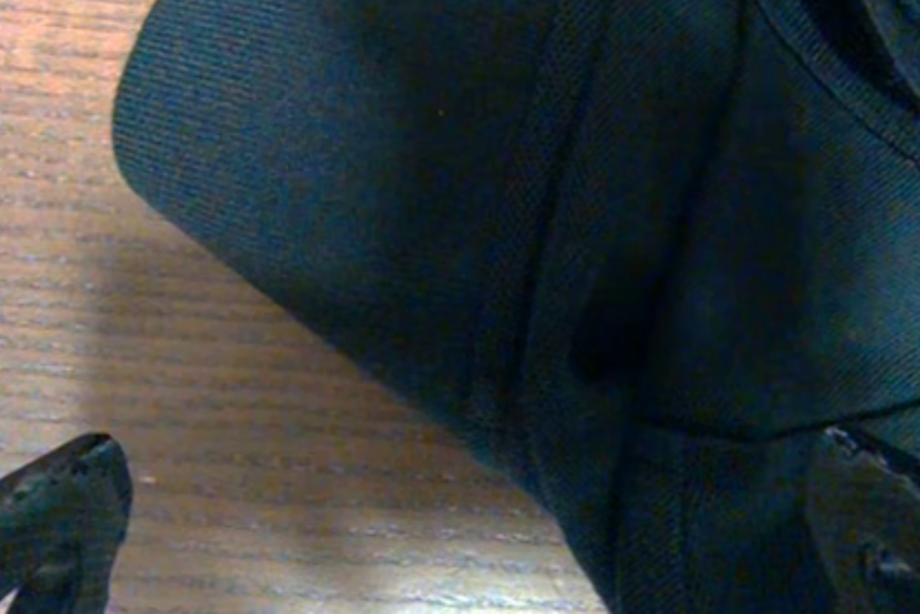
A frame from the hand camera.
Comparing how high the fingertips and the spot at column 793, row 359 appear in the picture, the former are lower.
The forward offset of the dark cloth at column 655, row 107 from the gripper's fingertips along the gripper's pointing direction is 33 mm.
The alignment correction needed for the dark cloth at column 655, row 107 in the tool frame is 28 mm right and 40 mm up.
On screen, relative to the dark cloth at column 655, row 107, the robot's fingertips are lower.
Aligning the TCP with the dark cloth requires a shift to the right.
